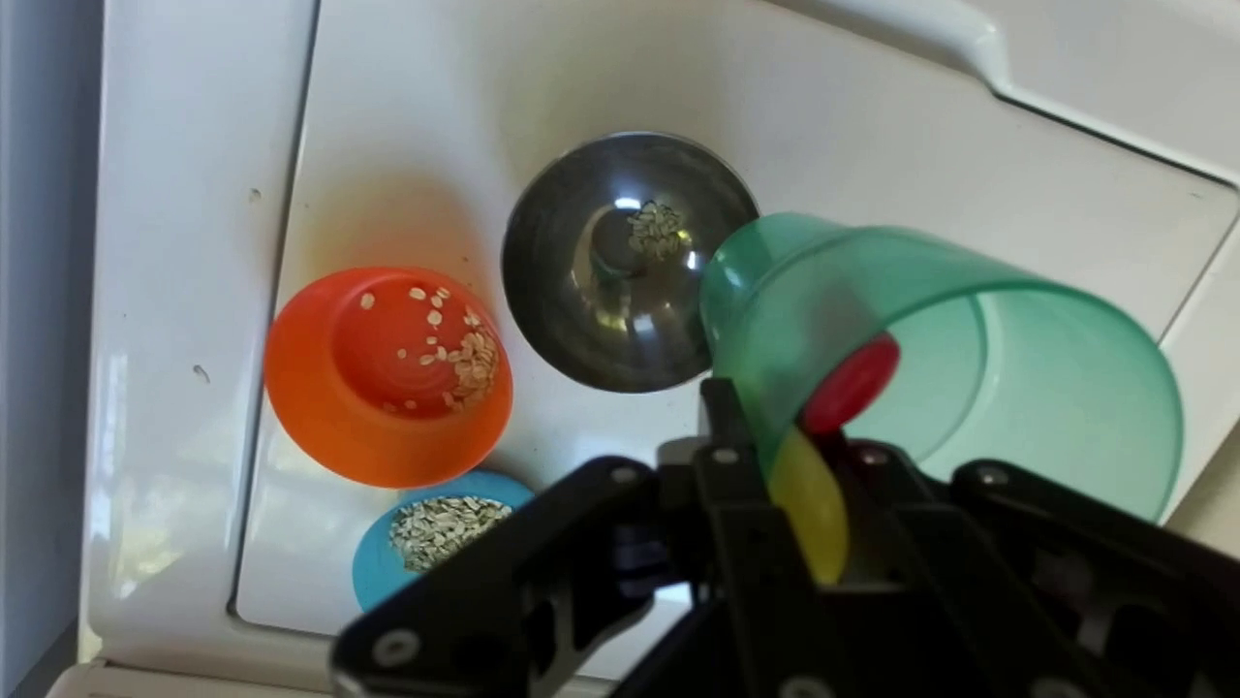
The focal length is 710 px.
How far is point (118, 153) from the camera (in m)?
0.340
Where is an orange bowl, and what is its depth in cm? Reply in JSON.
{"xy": [373, 440], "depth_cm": 38.8}
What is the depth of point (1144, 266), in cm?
41.4
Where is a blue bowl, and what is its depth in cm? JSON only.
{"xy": [377, 562], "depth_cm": 41.1}
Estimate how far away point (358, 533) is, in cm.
43.7
